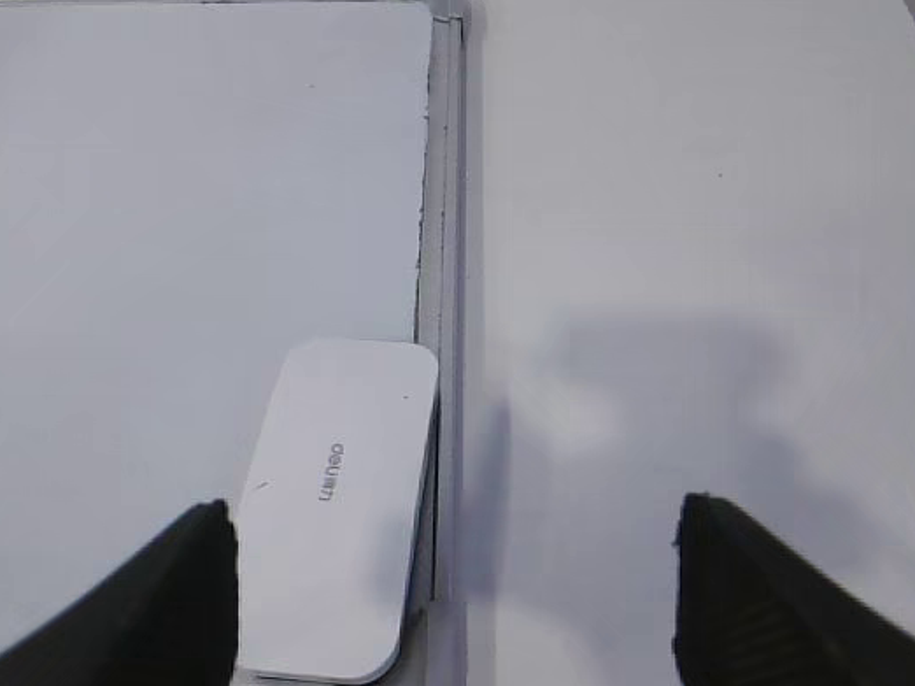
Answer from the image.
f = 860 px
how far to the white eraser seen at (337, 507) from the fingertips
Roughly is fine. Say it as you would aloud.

Eighteen centimetres.

